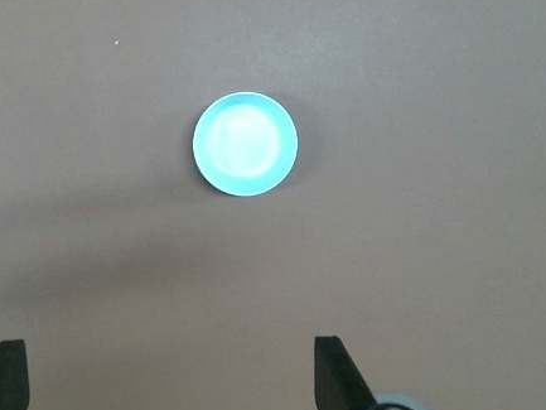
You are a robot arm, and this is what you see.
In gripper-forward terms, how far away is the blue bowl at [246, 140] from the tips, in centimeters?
The approach-axis offset between the TCP and the blue bowl at [246, 140] is 43 cm.

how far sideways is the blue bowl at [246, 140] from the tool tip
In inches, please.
The lateral shift required before the jaws line up with the blue bowl at [246, 140] is 3 in right.

